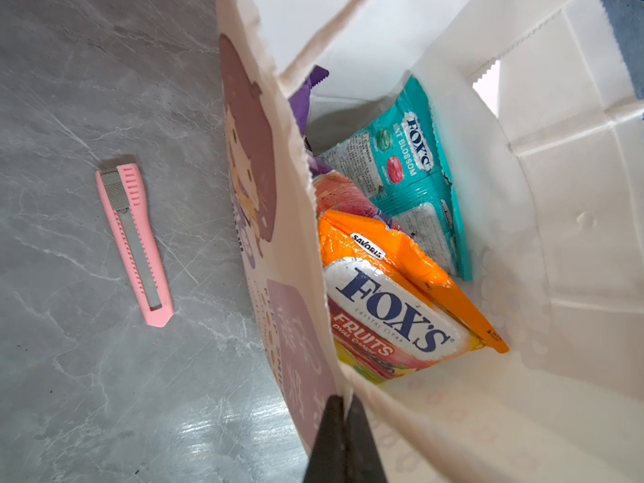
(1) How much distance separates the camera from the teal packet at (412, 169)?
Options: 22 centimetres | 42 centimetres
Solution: 22 centimetres
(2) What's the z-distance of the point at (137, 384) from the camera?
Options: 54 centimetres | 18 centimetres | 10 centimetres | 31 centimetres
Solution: 31 centimetres
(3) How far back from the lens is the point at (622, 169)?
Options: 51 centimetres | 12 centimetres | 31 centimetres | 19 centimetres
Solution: 12 centimetres
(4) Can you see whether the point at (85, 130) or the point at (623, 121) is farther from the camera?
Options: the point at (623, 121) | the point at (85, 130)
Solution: the point at (85, 130)
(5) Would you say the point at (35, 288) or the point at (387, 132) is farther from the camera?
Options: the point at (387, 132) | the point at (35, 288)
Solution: the point at (35, 288)
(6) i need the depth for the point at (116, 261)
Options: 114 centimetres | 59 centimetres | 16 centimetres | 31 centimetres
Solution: 31 centimetres
